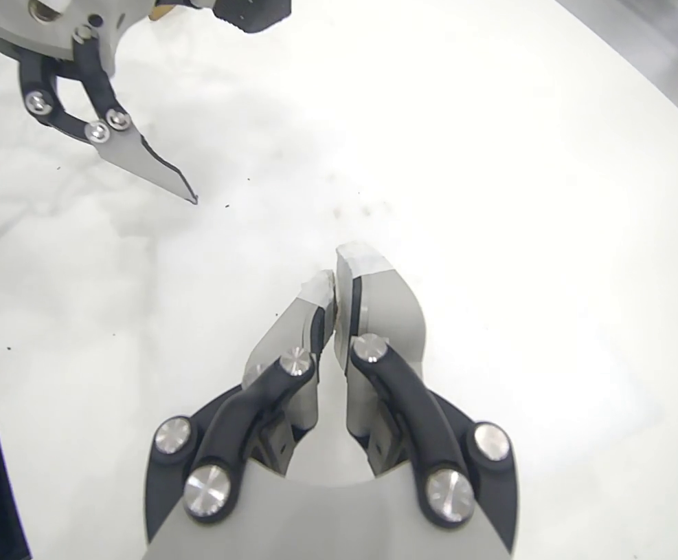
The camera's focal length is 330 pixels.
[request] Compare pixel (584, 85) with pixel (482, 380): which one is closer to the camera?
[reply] pixel (482, 380)
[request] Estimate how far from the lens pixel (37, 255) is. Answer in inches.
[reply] 7.6
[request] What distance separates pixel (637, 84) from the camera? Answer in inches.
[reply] 12.3
